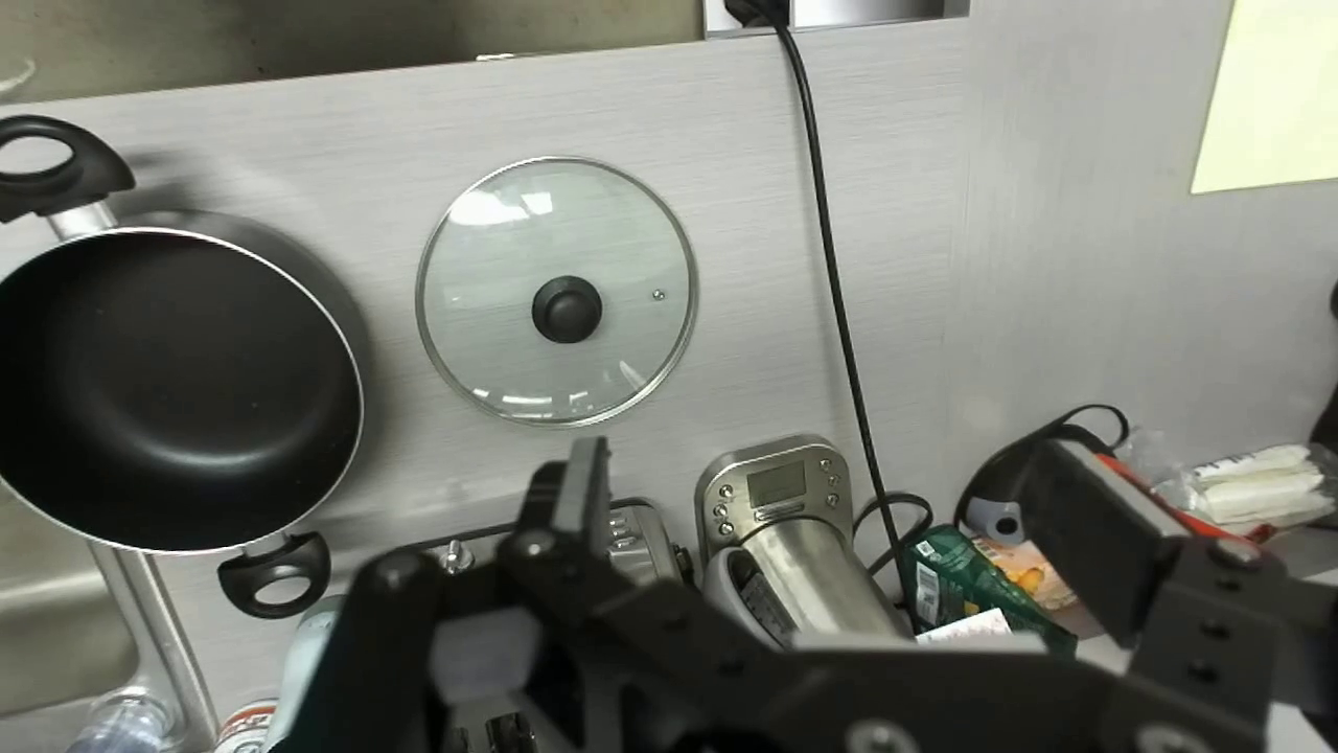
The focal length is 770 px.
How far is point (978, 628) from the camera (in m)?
0.77
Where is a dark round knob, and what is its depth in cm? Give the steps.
Location: (569, 306)
Edges: (532, 309), (601, 309)
Span in the image = 601 - 532 = 69 px
True span ≈ 5.9 cm
Distance = focal length * true span / span in the image = 770 * 5.9 / 69 = 65.8 cm
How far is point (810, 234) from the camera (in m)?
0.71
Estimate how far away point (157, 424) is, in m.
0.63
